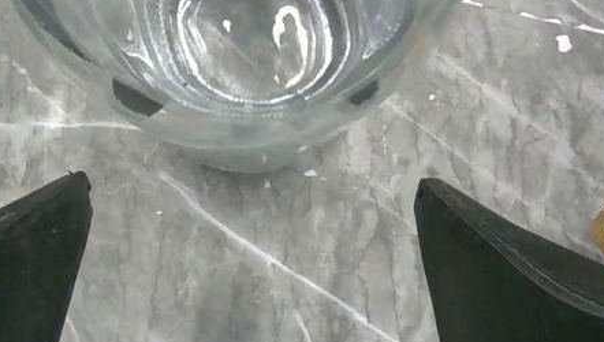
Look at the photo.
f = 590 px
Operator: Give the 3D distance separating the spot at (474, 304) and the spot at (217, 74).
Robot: About 160 mm, straight-line.
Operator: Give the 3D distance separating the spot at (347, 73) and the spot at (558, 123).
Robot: About 89 mm, straight-line.
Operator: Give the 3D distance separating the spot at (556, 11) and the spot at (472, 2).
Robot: About 36 mm, straight-line.
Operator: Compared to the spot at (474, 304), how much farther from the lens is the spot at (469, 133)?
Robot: It's 135 mm deeper.
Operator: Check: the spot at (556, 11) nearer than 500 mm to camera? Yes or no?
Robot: Yes
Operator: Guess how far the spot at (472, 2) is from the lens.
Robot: 246 mm.
